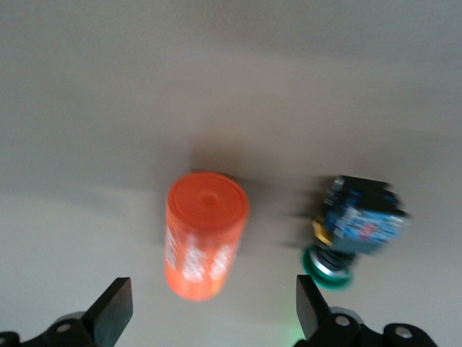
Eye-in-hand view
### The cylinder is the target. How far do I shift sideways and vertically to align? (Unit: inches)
Left: 0.2 inches, up: 1.3 inches

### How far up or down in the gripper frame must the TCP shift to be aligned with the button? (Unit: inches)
Up: 1.2 inches

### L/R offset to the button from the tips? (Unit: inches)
Right: 3.2 inches

